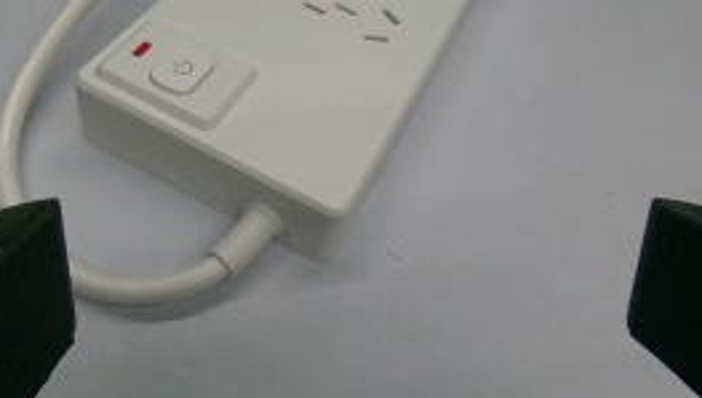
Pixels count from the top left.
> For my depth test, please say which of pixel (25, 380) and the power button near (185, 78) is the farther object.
Of pixel (25, 380) and the power button near (185, 78), the one with the larger depth is the power button near (185, 78).
